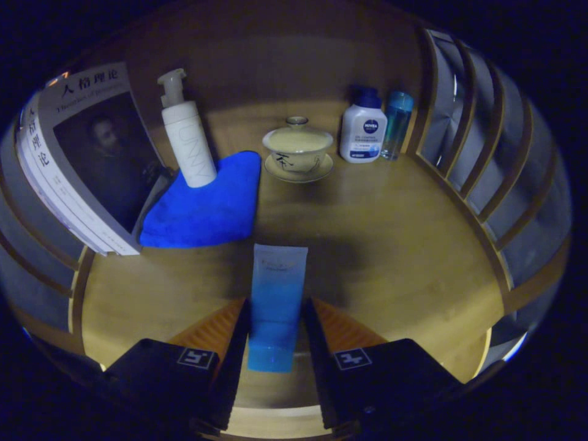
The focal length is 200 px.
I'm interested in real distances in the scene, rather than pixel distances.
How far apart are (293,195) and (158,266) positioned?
177 mm

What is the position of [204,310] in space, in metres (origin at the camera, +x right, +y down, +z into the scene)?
(-0.074, 0.088, 0.138)

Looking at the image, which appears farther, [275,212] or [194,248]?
[275,212]

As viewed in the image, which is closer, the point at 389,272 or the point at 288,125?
the point at 389,272

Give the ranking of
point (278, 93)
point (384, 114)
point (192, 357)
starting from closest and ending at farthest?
1. point (192, 357)
2. point (278, 93)
3. point (384, 114)

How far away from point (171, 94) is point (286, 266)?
0.786ft

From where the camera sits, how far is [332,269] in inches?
6.43

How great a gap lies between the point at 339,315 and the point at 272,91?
27.3 cm

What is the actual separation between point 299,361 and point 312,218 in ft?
0.51

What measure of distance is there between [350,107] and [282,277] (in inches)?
9.47

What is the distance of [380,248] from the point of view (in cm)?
17.5

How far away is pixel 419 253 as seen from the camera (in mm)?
167

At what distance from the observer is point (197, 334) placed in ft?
0.26

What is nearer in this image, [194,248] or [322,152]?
[194,248]

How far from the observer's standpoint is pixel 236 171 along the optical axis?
233 mm

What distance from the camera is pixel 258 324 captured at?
11.4 centimetres

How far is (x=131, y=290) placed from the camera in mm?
143

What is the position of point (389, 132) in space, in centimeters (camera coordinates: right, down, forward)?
(14.6, -15.1, 24.3)

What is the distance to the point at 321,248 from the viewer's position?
0.18 m

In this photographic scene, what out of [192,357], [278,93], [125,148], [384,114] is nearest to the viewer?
[192,357]

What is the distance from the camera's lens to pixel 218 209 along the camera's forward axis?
0.19 metres

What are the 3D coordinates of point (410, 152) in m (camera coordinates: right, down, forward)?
(0.211, -0.138, 0.287)

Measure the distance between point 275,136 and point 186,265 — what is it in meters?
0.18
